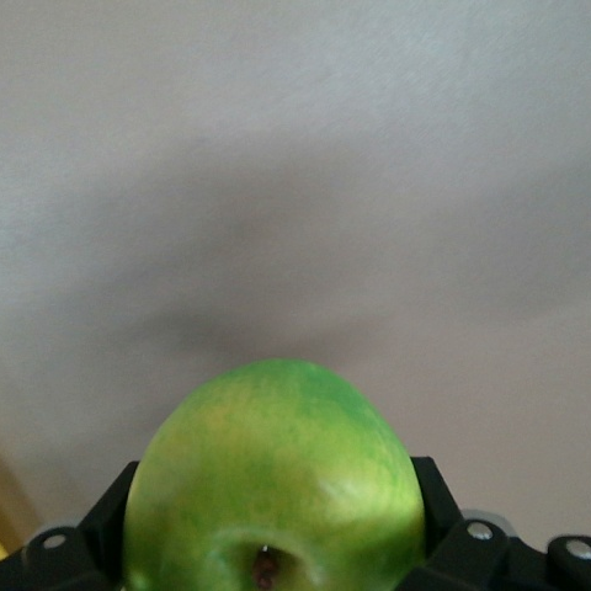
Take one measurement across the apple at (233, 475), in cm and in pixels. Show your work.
Real size ~ 7.2 cm
Opposite edges: (136, 475), (415, 475)
Apparent size = 415 - 136 = 279 px
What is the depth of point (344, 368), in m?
0.313
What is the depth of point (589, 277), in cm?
29.3
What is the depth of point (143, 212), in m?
0.278
